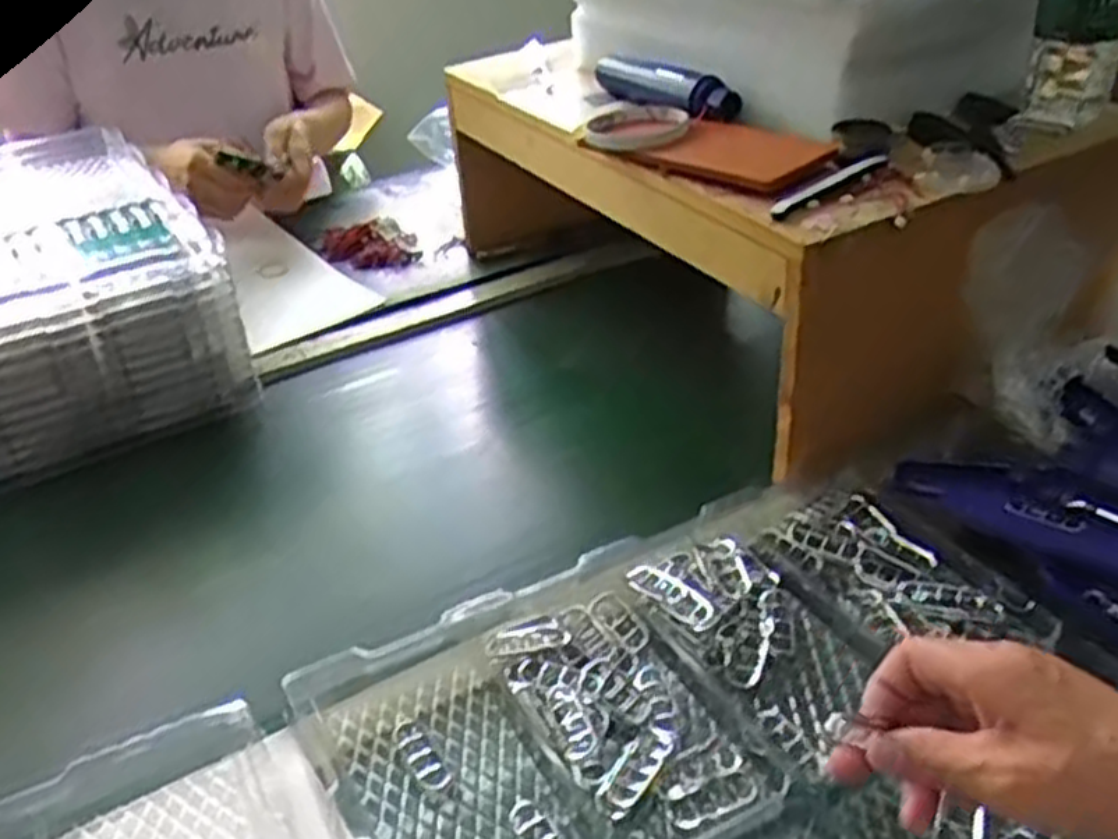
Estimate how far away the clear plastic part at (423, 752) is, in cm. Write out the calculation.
Opposite edges: (399, 724), (443, 791)
Physical size ≈ 4.6 cm
Apparent size = sqrt((443 - 399)^2 + (791 - 724)^2) = 80 px
Focal length ≈ 1010 px
Depth = focal length * physical size / apparent size = 1010 * 4.6 / 80 = 58.1 cm
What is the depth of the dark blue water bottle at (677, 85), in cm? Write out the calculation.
Opposite edges: (594, 70), (742, 105)
Physical size ≈ 13.7 cm
Apparent size = sqrt((742 - 594)^2 + (105 - 70)^2) = 152 px
Depth = focal length * physical size / apparent size = 1010 * 13.7 / 152 = 91.0 cm
